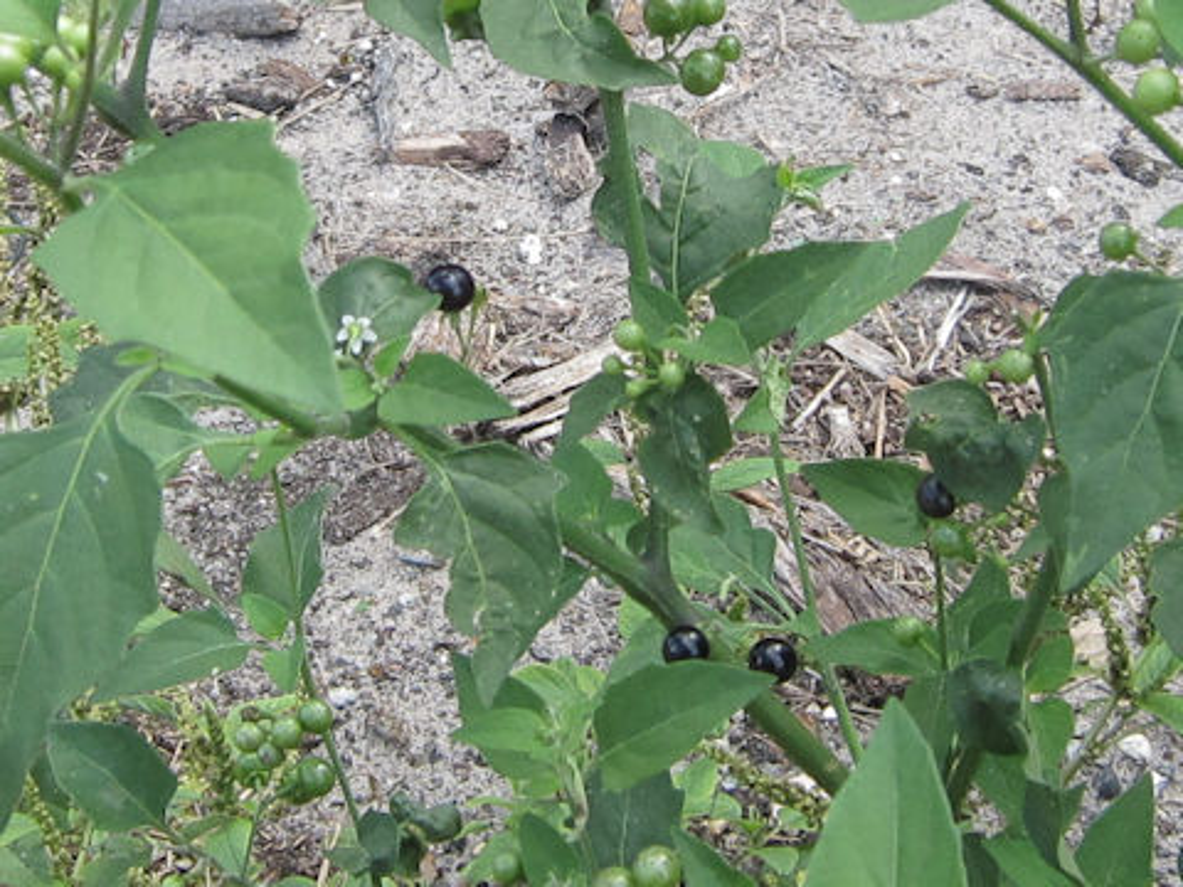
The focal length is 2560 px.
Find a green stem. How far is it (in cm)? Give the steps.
Position in the image: (304, 649)
Endpoints: (272, 469), (353, 826)
Size in the image = √((353 − 272)² + (826 − 469)²) = 366 px
Actual size ≈ 6.8 cm
Distance = focal length × actual size ÷ size in the image = 2560 × 6.8 ÷ 366 = 47.6 cm
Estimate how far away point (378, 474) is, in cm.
66.1
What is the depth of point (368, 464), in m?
0.66
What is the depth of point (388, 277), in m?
0.40
